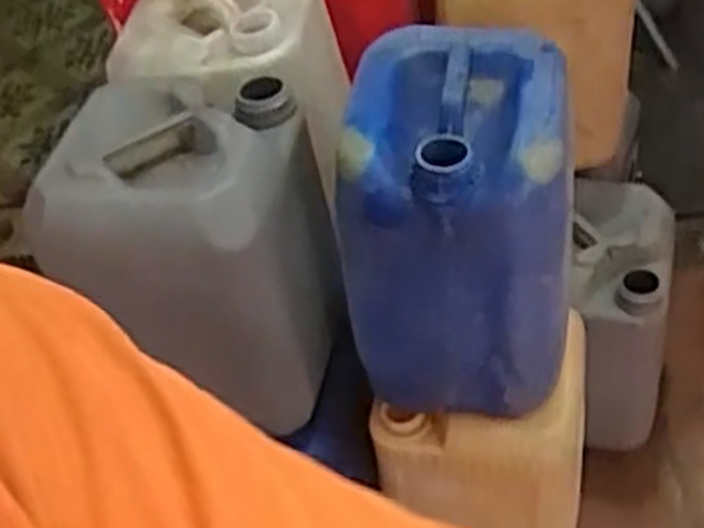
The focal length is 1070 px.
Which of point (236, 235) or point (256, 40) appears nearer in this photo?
point (236, 235)

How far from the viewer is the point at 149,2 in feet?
4.987

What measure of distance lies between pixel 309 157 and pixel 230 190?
0.531 ft

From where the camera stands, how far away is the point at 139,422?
0.264m

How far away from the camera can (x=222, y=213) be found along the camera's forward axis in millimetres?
1226

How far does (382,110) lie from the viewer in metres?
1.219

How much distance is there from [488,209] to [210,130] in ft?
1.199

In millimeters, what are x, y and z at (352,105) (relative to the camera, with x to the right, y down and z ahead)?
(1, -182, 1226)

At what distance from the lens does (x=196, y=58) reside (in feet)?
4.582

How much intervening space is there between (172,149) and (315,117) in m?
0.186

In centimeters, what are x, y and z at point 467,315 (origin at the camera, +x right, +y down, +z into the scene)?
(13.2, 5.8, 120.9)

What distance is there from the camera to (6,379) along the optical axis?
9.55 inches

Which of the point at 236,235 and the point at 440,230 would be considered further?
the point at 236,235

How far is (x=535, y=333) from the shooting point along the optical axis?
1186 millimetres

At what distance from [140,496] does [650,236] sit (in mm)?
1345

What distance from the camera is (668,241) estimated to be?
1517 mm

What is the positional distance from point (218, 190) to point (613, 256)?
24.89 inches

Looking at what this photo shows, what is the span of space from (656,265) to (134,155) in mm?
738

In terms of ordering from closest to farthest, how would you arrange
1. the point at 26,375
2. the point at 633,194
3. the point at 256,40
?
the point at 26,375 → the point at 256,40 → the point at 633,194

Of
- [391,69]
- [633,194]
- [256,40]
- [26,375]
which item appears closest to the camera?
[26,375]

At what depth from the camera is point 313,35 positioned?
1.468 m

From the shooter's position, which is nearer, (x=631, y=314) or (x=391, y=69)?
(x=391, y=69)

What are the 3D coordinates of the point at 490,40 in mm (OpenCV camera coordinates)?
(170, -275, 1292)
